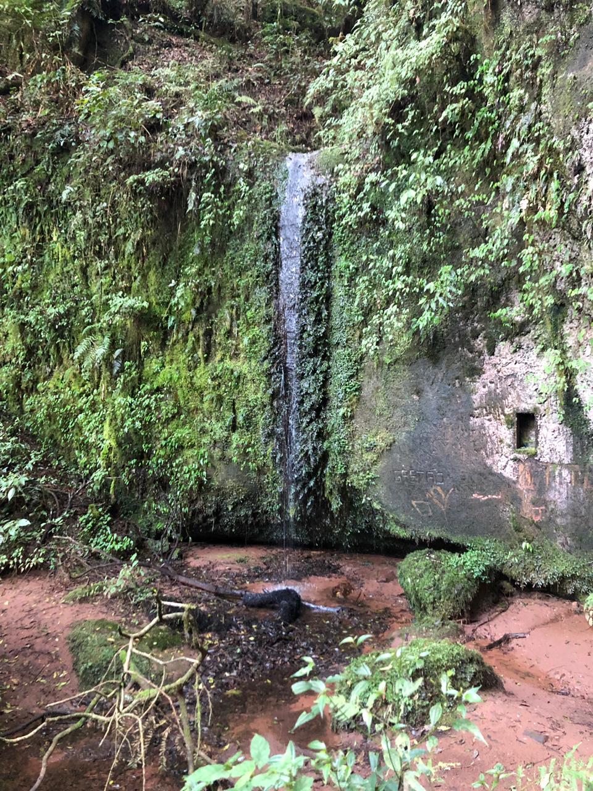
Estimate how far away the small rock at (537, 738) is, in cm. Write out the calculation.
Opposite edges: (523, 732), (548, 740)
Actual size: about 17.4 cm
Apparent size = sqrt((548 - 523)^2 + (740 - 732)^2) = 26 px
Focal length: about 470 px
Depth = focal length * actual size / apparent size = 470 * 17.4 / 26 = 314.5 cm
